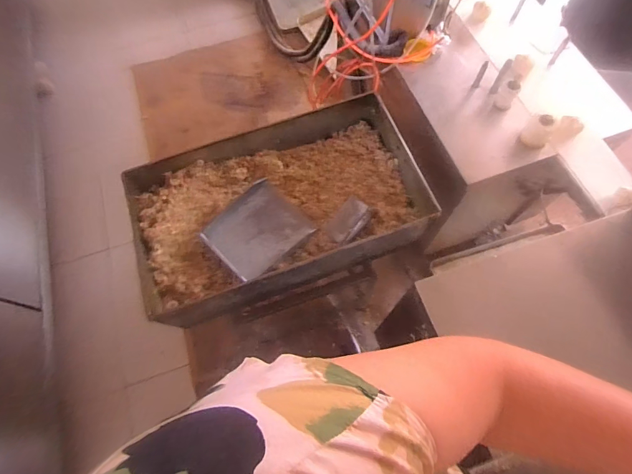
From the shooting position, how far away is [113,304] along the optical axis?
1.622 meters

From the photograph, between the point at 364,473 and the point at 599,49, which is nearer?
the point at 364,473

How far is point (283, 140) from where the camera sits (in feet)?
3.697

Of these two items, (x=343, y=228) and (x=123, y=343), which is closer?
(x=343, y=228)

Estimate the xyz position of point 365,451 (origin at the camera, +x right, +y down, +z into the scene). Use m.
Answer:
(0.025, 0.110, 0.192)

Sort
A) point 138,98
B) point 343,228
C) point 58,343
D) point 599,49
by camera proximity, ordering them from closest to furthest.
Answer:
1. point 343,228
2. point 58,343
3. point 599,49
4. point 138,98

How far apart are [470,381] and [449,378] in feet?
0.057

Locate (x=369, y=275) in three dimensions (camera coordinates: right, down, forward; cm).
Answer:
(17.8, 12.7, 124.2)

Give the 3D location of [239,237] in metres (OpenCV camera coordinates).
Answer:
(-0.207, 0.003, 1.008)

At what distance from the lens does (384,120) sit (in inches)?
43.11

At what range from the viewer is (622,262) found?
71.7 centimetres

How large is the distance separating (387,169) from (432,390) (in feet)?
3.063

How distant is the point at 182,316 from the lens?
0.925m

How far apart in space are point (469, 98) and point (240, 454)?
1.162 m

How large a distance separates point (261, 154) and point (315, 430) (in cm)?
100.8

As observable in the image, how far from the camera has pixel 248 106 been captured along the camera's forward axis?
6.556 ft

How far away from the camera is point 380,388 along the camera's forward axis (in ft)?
0.748

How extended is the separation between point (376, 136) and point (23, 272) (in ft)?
4.586

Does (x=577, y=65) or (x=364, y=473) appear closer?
(x=364, y=473)

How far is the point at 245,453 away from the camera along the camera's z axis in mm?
166

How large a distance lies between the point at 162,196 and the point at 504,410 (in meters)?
0.984

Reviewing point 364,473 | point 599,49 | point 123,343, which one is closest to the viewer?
point 364,473

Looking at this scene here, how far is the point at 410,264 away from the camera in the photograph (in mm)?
1547
